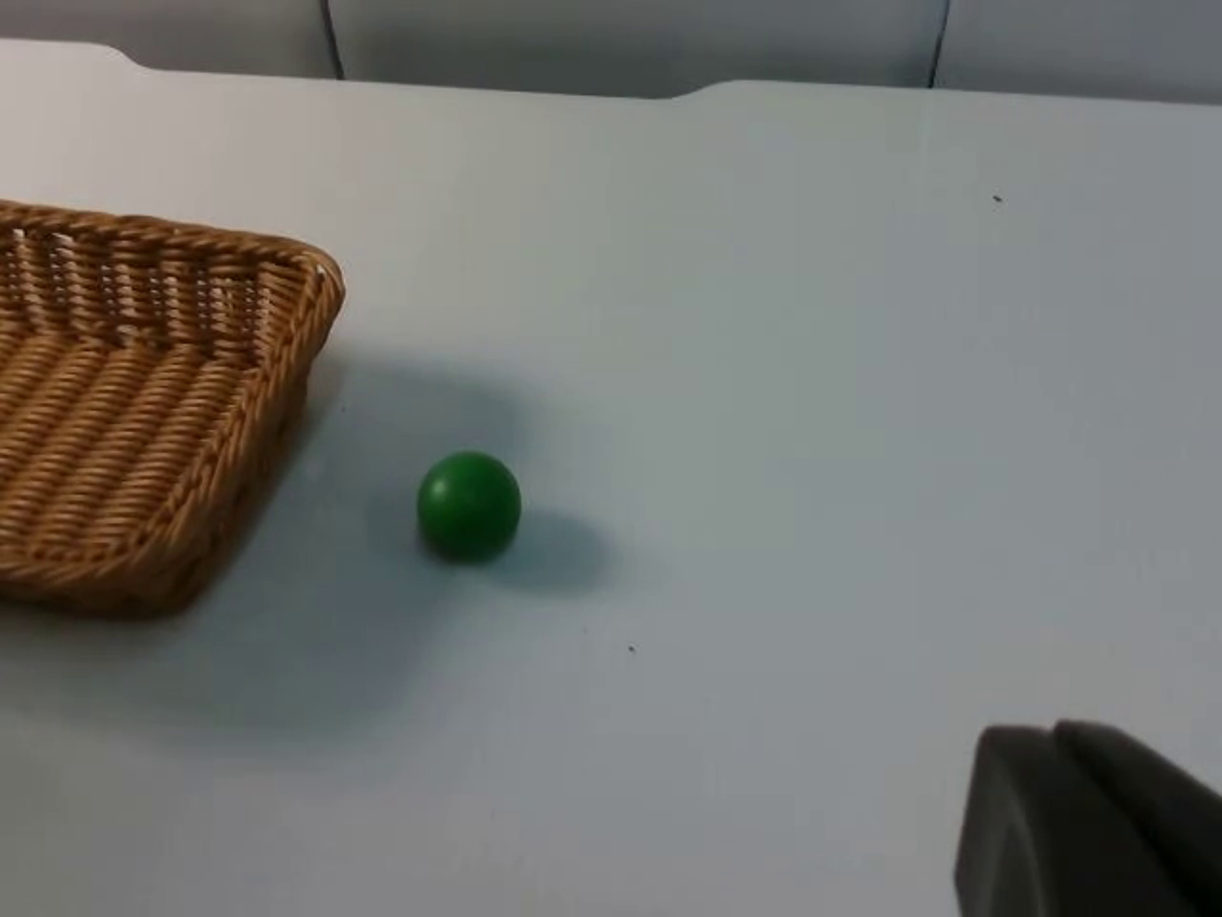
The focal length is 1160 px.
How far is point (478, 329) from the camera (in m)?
0.599
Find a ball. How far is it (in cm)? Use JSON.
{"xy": [468, 505], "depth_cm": 47.1}
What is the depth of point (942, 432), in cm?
54.5
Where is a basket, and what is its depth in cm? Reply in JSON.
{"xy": [134, 402], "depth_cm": 54.7}
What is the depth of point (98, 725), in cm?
44.6
